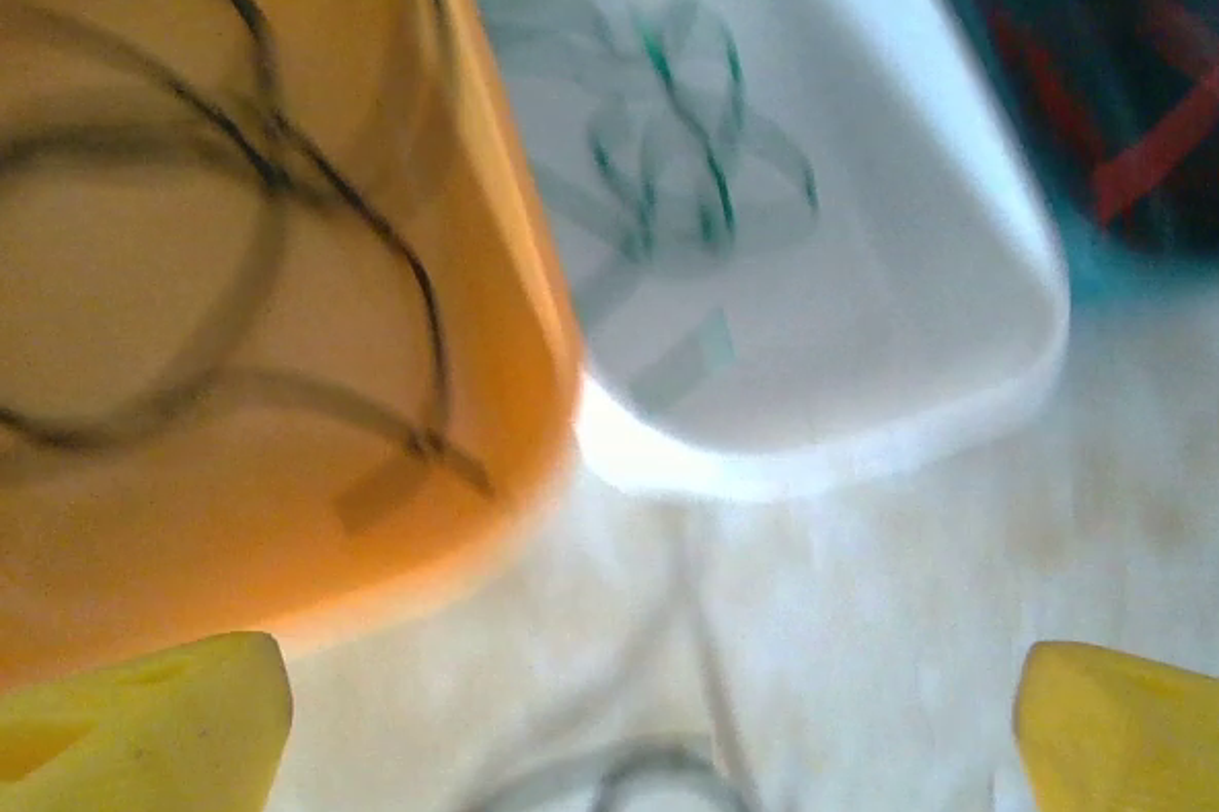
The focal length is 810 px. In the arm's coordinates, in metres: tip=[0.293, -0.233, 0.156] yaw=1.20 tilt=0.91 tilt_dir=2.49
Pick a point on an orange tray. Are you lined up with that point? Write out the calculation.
Orange tray: pixel (284, 510)
Where the gripper would land, going straight down: (470, 706)
Error right in the picture: about -0.054 m
Error up in the picture: about 0.047 m
Picture right, in the arm's axes = (cos(yaw), sin(yaw)) = (cos(1.20), sin(1.20)) = (0.362, 0.932)
Picture up, in the arm's axes = (-sin(yaw), cos(yaw)) = (-0.932, 0.362)
Move = error right * picture right + error up * picture up = -0.054 * (0.362, 0.932) + 0.047 * (-0.932, 0.362) = (-0.063, -0.033) m
Goal = tip + move = (0.293, -0.233) + (-0.063, -0.033) = (0.230, -0.266) m
Length of the move = sqrt((-0.063)^2 + (-0.033)^2) = 0.071 m
Lined up (within 0.02 m)? 0.071 >= 0.02, so no
